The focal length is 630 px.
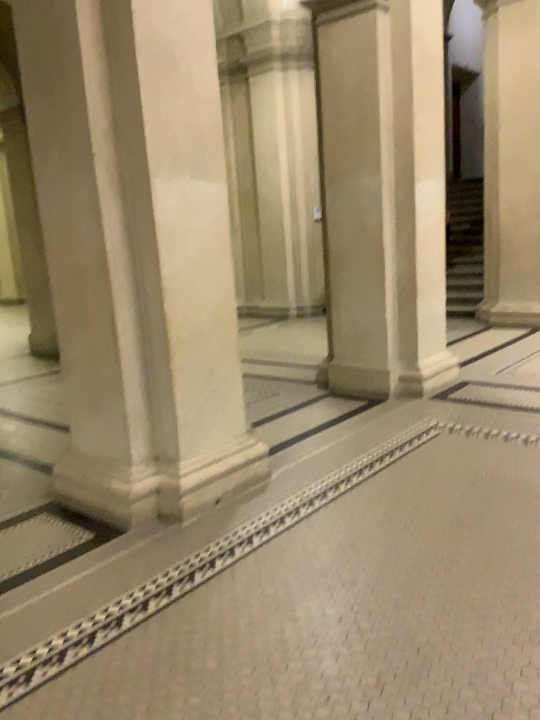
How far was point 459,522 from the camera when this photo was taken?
10.1 ft

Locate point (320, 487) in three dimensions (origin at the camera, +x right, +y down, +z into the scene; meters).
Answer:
(0.29, 0.73, 3.63)

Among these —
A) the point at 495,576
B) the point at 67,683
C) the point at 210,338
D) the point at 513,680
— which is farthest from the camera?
the point at 210,338

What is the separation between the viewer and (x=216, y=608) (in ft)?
8.25

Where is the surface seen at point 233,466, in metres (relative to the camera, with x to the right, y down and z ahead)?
(-0.20, 0.61, 3.59)

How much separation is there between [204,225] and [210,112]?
0.57m

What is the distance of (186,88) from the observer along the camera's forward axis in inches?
124

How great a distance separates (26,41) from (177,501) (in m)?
2.46

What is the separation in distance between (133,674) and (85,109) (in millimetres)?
2398

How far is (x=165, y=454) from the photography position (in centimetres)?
338

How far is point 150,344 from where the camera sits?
3276 mm

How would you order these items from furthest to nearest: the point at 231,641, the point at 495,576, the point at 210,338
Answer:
1. the point at 210,338
2. the point at 495,576
3. the point at 231,641

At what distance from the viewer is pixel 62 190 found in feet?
10.5

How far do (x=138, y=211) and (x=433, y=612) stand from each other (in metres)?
2.23

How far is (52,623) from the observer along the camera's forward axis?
248 cm

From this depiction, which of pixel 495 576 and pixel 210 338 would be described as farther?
pixel 210 338

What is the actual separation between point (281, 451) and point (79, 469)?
1368 millimetres

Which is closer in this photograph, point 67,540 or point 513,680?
point 513,680

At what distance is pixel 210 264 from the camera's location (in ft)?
11.1

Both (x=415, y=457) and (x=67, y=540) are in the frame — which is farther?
(x=415, y=457)

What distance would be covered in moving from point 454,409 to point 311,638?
3006 millimetres

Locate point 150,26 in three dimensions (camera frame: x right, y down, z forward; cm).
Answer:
(-58, -162, 304)

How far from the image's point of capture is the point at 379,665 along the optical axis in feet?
6.94
